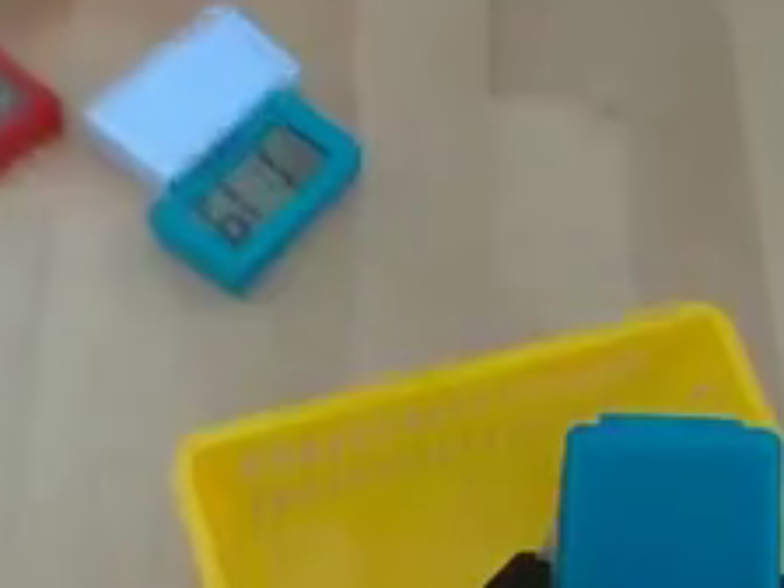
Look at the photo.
Discarding the one that sits higher in the picture, which of the white packet at [190, 96] or the teal packet at [257, 190] is kept?
The teal packet
Which half of the photo would you search to find the white packet at [190, 96], left or right?
Left
